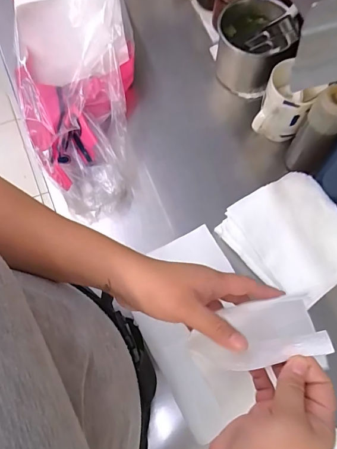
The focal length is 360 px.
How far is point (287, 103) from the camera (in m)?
0.50
